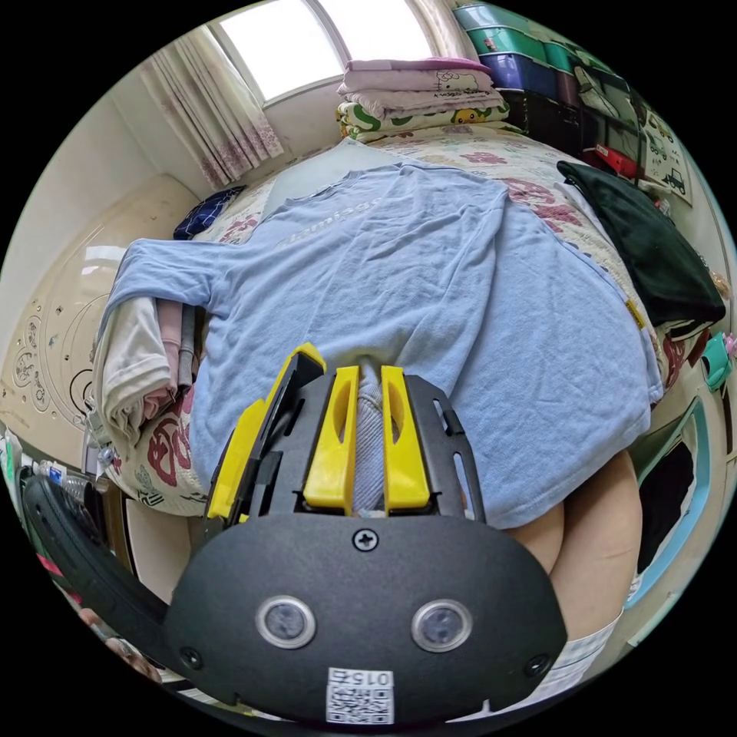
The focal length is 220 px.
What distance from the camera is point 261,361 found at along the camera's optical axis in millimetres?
259

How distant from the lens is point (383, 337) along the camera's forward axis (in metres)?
0.209

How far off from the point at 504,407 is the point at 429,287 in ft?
0.488

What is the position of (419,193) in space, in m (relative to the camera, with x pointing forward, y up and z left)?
(0.311, 0.330, -0.095)

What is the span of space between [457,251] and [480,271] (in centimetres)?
4.9

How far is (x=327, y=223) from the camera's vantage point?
35.8cm

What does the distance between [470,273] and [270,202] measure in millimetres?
828

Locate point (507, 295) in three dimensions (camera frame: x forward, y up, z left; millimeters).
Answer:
(201, 86, -154)

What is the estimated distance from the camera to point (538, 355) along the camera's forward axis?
6.65 inches

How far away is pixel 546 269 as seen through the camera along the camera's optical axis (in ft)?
0.655

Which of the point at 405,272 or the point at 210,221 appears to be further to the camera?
the point at 210,221

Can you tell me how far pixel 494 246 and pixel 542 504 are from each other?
293mm

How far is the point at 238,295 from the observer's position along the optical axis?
35.9 centimetres

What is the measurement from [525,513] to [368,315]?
9.58 inches

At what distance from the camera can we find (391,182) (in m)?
0.380

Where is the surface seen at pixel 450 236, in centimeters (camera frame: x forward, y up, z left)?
(25.5, 19.2, -11.6)

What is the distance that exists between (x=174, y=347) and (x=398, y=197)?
50.2 centimetres

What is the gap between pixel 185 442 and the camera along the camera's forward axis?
26.0 centimetres

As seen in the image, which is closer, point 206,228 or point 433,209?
point 433,209

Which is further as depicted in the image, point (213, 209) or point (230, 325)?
point (213, 209)

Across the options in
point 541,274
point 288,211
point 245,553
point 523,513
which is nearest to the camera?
point 245,553

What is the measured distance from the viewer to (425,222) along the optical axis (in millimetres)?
277

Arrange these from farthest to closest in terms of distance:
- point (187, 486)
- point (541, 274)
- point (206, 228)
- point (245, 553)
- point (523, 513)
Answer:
point (206, 228) → point (187, 486) → point (541, 274) → point (523, 513) → point (245, 553)
